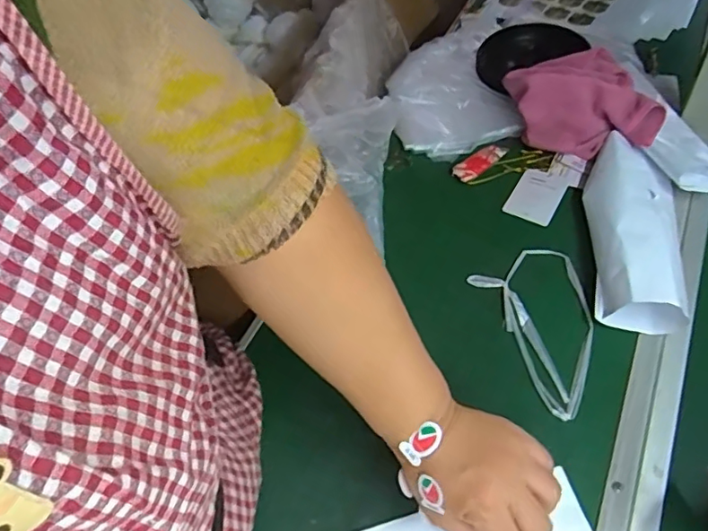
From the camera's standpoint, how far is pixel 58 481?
18.2cm

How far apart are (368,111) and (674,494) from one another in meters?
0.438

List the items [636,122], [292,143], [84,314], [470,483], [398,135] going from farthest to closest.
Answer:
[398,135], [636,122], [470,483], [292,143], [84,314]

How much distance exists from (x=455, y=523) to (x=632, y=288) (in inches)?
9.49

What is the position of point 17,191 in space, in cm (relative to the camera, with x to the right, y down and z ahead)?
(-11.2, -2.5, 19.6)

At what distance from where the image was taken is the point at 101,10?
22.6 cm

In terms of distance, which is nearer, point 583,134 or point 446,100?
point 583,134

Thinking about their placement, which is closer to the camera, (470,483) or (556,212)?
(470,483)

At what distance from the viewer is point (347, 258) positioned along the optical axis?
1.131 feet

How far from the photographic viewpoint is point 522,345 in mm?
492

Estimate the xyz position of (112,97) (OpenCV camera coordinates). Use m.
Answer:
(-0.099, -0.069, 0.238)

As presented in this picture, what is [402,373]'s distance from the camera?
372 millimetres

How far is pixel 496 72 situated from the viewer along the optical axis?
705 millimetres

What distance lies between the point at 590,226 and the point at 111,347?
0.441 metres

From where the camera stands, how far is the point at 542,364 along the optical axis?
0.471 metres

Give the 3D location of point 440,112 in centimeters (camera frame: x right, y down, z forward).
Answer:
(10.6, -18.7, 67.4)

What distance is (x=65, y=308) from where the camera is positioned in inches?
8.18

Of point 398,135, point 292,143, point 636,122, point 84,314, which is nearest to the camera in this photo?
point 84,314

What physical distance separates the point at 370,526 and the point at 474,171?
37.8cm

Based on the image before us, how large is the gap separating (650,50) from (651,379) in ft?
1.611

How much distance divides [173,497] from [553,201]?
470 mm

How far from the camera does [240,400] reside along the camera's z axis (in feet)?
1.548

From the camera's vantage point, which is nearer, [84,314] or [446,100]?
[84,314]
